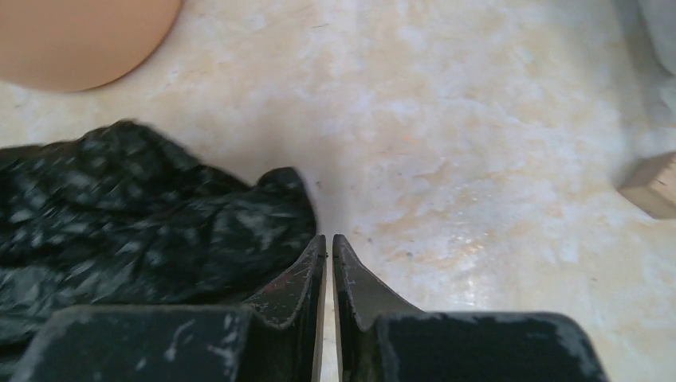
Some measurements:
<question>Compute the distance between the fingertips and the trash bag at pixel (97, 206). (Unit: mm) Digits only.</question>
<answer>124</answer>
